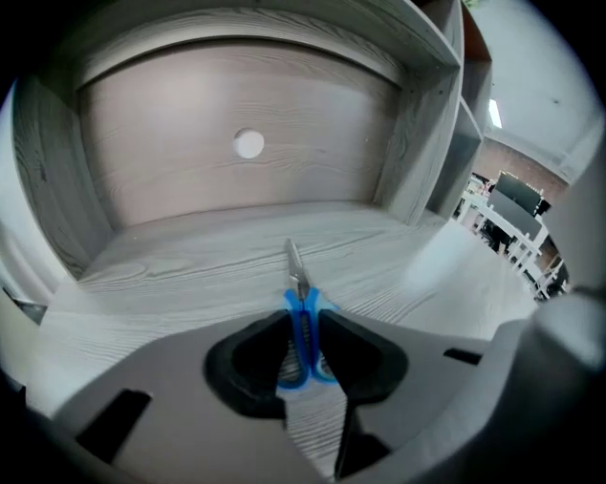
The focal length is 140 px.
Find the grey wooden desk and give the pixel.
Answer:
[186,276]

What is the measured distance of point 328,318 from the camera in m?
0.087

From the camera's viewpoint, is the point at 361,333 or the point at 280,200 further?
the point at 280,200

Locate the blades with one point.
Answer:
(296, 263)

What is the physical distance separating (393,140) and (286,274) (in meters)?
0.382

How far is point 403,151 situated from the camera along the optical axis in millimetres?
246

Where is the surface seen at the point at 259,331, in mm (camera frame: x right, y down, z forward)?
(-24, 50, 70)

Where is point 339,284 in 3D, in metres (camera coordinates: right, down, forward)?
(0.037, 0.043, 0.138)

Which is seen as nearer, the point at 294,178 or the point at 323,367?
the point at 323,367

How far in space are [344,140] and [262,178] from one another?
178 mm

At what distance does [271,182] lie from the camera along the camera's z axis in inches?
9.50

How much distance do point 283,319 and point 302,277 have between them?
53 millimetres

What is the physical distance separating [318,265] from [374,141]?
312 mm

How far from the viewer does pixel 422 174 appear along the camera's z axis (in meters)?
0.219

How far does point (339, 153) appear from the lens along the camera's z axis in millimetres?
257

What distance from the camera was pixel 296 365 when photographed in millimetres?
93

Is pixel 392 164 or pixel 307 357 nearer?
pixel 307 357

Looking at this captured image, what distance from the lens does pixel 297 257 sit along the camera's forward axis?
0.530 ft

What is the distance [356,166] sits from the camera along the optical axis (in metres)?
0.290
